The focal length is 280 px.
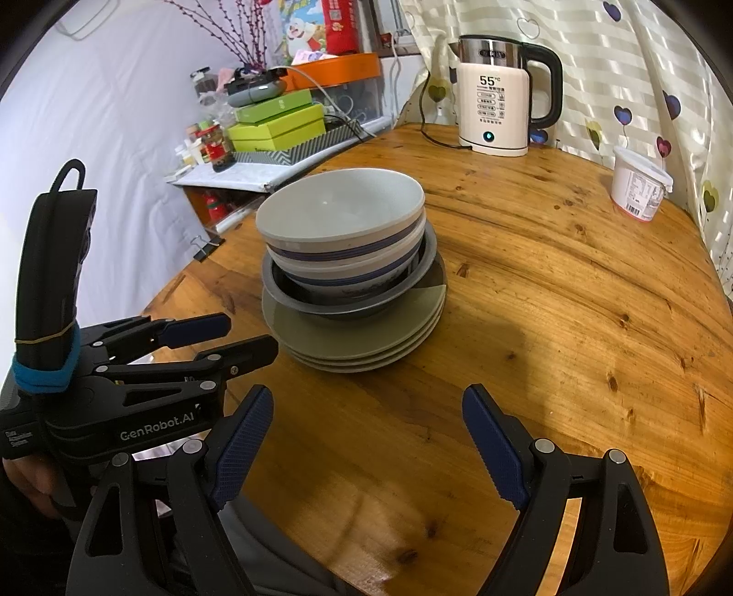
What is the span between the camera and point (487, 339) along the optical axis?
20.1 cm

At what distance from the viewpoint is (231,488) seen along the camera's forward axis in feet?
0.213

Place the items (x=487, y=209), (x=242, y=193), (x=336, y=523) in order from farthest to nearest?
(x=242, y=193) → (x=487, y=209) → (x=336, y=523)

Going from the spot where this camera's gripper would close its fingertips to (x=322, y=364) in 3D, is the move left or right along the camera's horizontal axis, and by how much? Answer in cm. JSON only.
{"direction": "left", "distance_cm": 3.1}

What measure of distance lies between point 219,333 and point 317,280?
95 millimetres

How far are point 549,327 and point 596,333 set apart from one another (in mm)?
49

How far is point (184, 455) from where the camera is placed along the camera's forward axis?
0.062 m

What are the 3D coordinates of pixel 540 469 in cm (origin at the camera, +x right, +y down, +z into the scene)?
(5.0, 4.5, 6.0)

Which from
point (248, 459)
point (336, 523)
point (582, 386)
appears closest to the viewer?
point (248, 459)

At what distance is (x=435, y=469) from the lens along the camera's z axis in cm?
15.0

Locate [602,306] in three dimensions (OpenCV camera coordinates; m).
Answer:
(0.221, -0.004, 0.194)

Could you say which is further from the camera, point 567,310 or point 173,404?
point 567,310

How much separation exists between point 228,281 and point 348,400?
21.0 centimetres

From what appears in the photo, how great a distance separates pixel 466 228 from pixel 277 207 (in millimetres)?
203

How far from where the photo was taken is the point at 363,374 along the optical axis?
0.662 feet

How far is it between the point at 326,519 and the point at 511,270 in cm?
25.4

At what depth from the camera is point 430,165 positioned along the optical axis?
40.9cm

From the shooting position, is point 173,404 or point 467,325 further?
point 467,325

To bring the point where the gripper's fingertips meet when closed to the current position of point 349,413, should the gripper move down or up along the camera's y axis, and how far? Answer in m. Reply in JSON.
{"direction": "down", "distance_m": 0.033}

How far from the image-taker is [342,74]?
51.1 centimetres

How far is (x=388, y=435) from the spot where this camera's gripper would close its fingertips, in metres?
0.061

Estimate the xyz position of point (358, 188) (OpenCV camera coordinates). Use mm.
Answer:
(-6, -96, 204)

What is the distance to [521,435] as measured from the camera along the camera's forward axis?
0.245 ft

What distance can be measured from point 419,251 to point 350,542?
0.197 metres

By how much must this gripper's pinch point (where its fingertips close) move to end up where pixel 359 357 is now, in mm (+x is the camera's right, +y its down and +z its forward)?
(-5, -7, 46)

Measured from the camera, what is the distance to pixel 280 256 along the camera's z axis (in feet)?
0.515

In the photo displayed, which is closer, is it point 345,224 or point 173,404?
point 173,404
